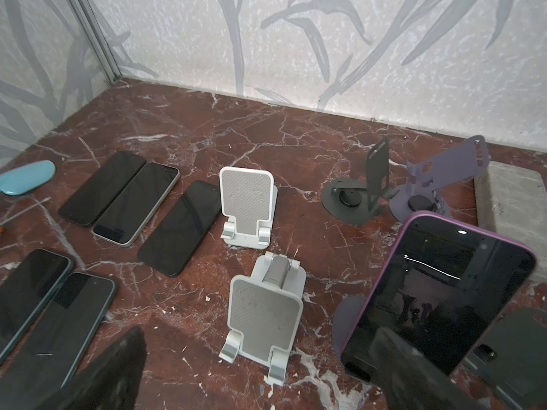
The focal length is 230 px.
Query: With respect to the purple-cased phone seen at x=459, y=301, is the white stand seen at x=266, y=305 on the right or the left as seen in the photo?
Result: Left.
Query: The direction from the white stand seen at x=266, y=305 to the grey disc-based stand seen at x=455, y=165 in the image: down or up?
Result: Up.
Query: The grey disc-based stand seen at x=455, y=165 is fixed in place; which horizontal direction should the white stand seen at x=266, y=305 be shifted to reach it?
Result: Right.
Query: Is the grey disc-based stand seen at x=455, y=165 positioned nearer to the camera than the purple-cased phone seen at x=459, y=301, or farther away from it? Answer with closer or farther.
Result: Farther.
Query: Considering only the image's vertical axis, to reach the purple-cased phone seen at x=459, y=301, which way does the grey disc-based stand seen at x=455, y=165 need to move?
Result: Down.
